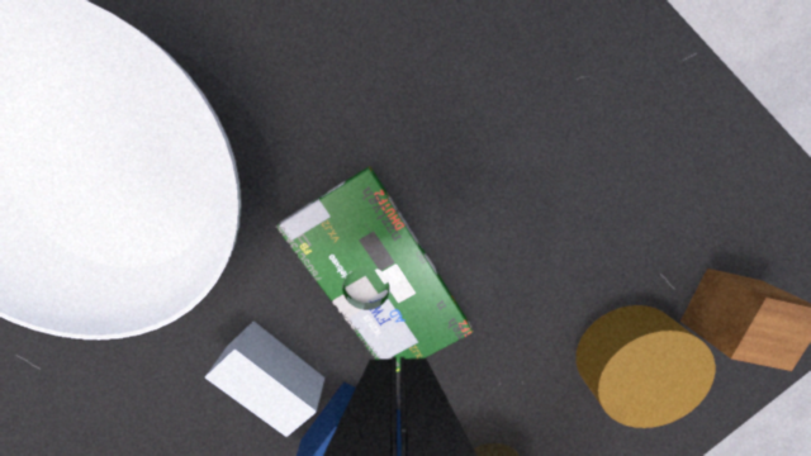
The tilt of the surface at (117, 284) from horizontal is 41 degrees.
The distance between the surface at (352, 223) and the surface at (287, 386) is 3 inches.
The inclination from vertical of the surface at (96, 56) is 52 degrees.
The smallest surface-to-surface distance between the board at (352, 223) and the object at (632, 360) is 2 inches.
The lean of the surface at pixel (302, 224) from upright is 90 degrees.
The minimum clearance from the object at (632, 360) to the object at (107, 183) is 6 inches.
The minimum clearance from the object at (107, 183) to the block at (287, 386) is 1 inch.
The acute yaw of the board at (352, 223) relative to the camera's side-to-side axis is 59 degrees.
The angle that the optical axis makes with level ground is 72 degrees.
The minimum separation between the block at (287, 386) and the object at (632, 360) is 5 inches.
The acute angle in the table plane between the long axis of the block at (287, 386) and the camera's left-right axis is 47 degrees.
